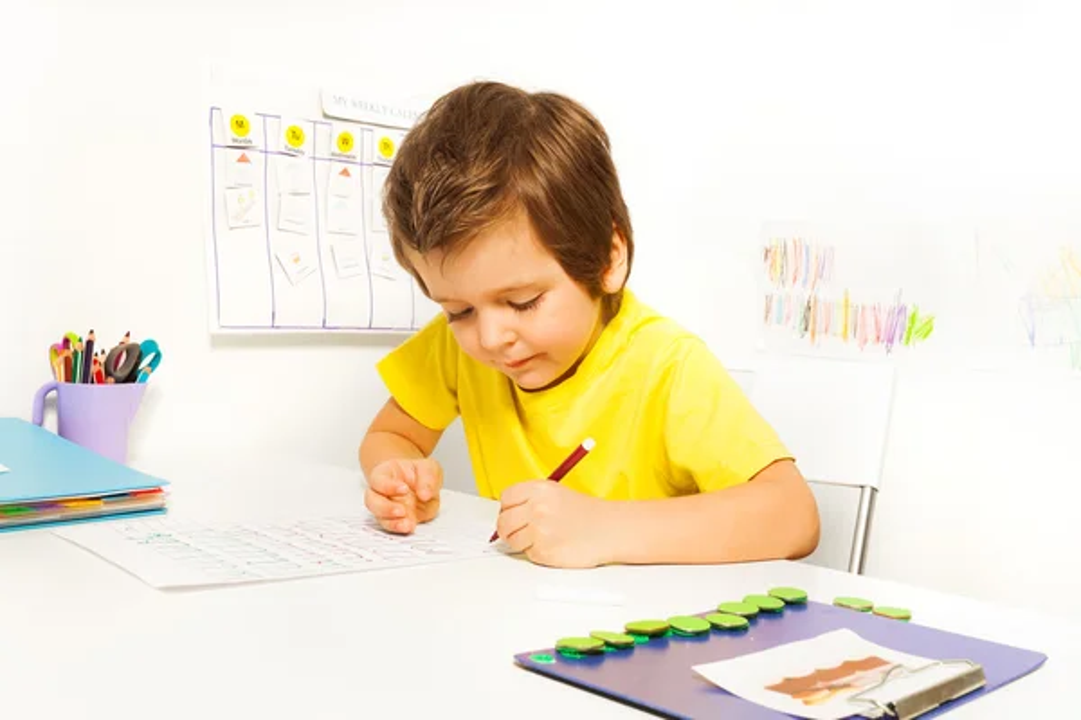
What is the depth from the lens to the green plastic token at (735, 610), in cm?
69.6
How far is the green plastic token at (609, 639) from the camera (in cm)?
61.3
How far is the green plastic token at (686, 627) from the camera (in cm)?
65.3
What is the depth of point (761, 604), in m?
0.713
